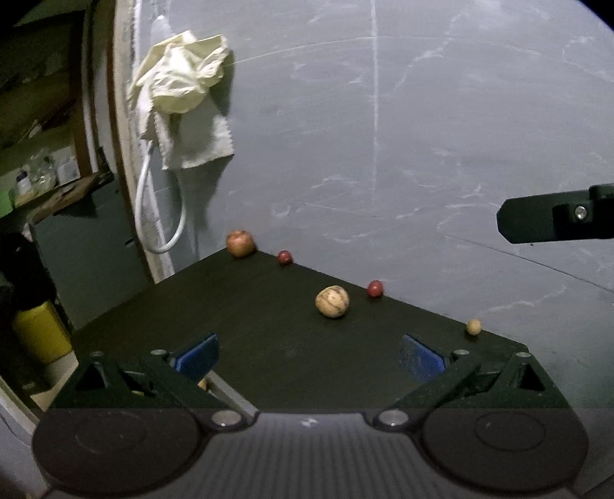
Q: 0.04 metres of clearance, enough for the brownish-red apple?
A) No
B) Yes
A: A
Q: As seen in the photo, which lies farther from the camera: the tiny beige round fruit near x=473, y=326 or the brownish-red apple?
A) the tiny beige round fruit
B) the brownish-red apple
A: B
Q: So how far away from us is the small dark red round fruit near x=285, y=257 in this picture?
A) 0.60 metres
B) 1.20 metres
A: A
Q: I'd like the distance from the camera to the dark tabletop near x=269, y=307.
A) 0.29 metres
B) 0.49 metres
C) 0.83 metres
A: B
